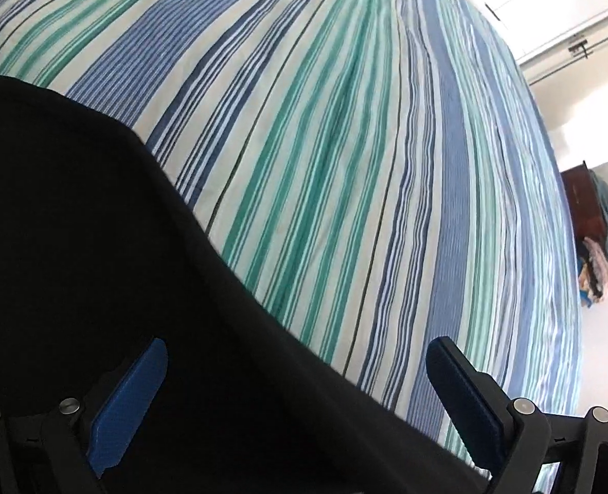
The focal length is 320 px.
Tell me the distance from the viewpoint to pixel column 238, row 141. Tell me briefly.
Looks like 181 mm.
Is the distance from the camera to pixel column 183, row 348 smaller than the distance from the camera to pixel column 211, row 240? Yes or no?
Yes.
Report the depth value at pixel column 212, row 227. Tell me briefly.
Approximately 164 mm.
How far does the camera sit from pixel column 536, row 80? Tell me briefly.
1734 mm or so.
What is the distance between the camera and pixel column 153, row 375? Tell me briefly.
Approximately 96 mm.
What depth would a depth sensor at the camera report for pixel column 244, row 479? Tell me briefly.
That's 135 mm.
